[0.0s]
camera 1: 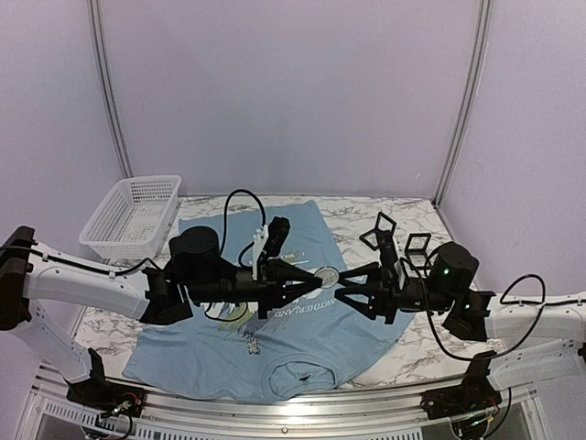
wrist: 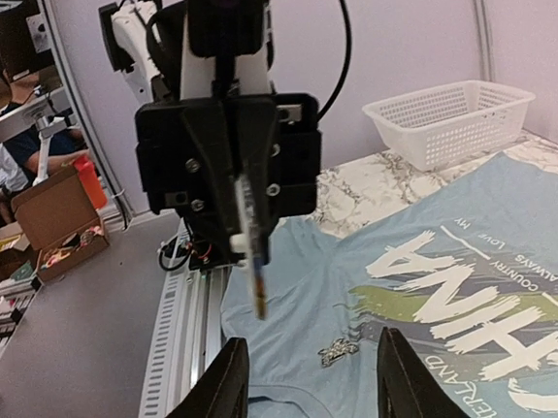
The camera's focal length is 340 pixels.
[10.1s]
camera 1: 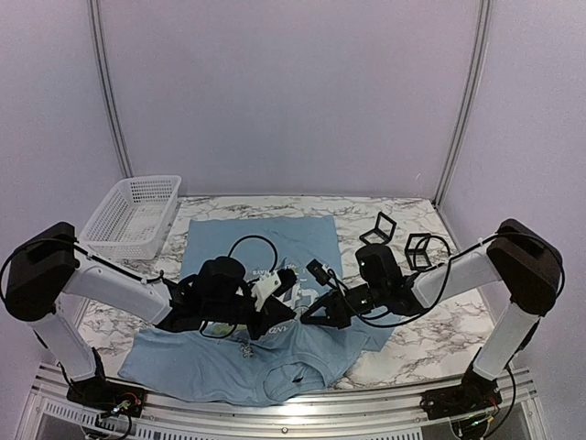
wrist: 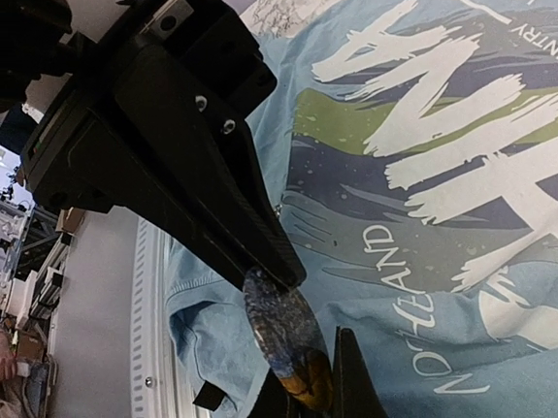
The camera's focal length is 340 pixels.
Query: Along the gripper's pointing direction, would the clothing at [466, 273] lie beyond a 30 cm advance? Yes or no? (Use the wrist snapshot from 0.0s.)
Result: no
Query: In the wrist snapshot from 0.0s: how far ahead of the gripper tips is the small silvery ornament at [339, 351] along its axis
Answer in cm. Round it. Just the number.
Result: 15
